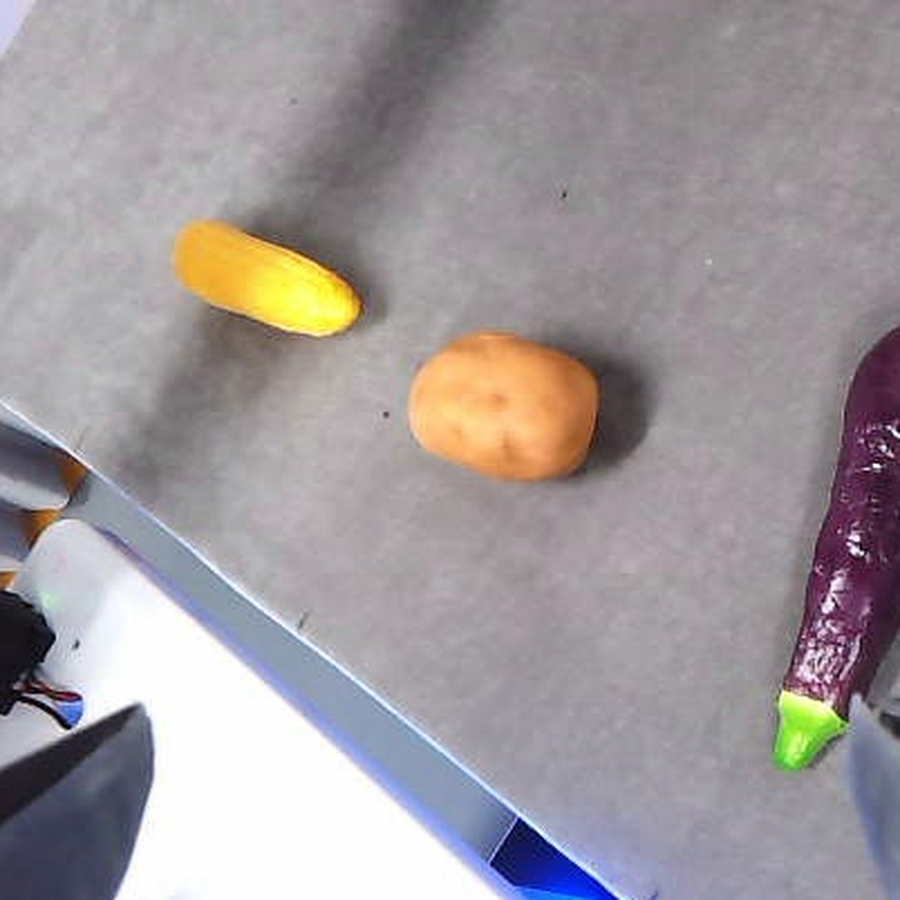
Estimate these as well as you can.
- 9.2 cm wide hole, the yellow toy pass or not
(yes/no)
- yes
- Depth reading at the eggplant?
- Depth: 35.0 cm.
